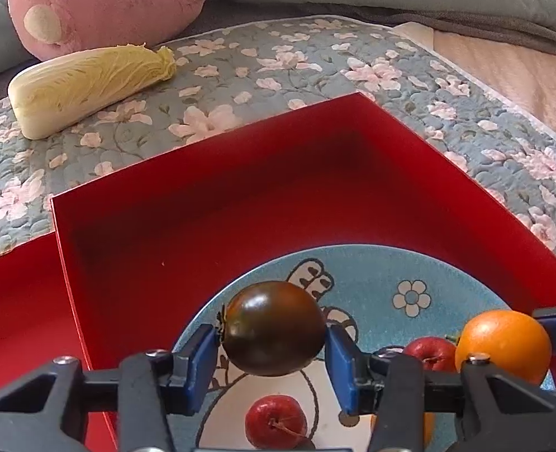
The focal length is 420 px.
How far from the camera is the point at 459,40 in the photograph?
0.57 m

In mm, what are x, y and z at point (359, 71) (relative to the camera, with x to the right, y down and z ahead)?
(94, -179, 455)

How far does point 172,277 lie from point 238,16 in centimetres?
54.6

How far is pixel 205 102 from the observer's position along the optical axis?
0.43m

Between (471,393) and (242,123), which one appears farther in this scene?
(242,123)

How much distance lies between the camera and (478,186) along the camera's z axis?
23.4cm

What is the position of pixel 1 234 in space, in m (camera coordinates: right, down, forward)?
(-0.245, 0.006, 0.312)

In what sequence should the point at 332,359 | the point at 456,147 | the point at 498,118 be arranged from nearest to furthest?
1. the point at 332,359
2. the point at 456,147
3. the point at 498,118

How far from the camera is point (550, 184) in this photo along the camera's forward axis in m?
0.32

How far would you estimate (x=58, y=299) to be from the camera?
0.26 m

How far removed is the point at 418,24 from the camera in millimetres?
604

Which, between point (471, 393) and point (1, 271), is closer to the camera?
point (471, 393)

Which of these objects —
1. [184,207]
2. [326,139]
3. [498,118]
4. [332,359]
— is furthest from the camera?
[498,118]

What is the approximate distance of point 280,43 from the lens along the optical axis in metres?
0.53

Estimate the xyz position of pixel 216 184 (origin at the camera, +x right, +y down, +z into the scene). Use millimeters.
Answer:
(-43, -30, 291)

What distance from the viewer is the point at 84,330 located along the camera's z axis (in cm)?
17.9

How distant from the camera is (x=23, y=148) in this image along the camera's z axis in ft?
1.34

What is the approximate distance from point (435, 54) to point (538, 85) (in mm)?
159

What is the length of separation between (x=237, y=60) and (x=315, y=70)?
0.343ft

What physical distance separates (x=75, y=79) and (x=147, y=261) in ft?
0.84

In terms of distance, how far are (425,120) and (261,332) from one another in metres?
0.33

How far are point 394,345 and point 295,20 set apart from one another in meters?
0.56

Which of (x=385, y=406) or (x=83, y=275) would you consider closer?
(x=385, y=406)
